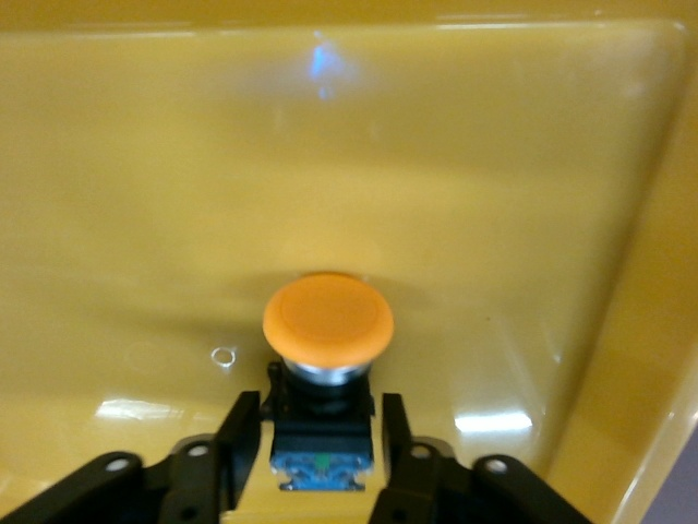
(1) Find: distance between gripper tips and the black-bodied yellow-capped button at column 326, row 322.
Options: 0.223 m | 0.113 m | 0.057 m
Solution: 0.057 m
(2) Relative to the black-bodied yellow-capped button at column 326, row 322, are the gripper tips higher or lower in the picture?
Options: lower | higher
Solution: lower
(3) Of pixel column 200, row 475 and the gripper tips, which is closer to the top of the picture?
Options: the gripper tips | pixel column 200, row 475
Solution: the gripper tips
